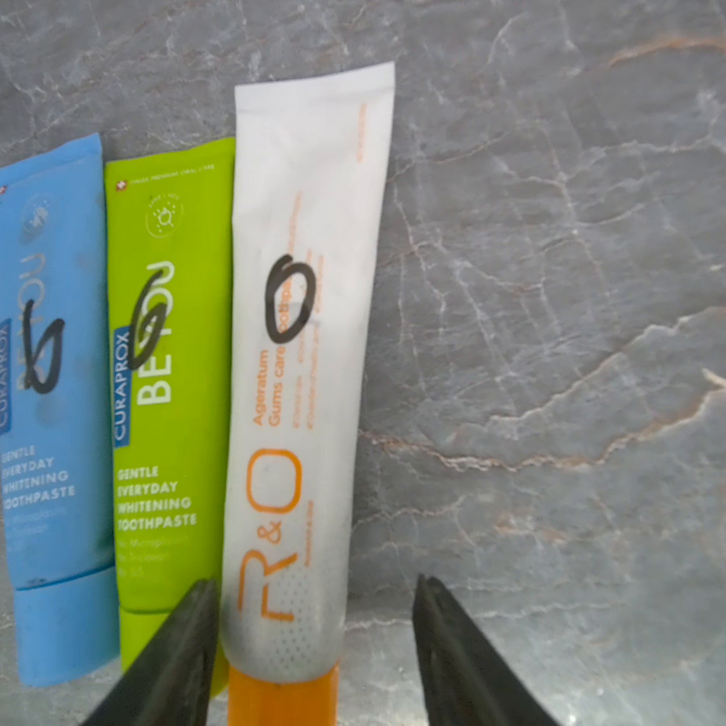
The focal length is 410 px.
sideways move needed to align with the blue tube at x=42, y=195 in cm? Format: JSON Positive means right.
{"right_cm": -9.0}
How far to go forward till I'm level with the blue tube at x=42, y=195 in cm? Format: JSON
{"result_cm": 8.2}
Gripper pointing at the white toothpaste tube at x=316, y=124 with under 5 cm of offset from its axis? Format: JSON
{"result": false}
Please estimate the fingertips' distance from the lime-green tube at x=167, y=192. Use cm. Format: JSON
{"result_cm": 11.7}
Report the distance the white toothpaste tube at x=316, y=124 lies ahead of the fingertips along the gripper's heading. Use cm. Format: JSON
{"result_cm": 7.4}
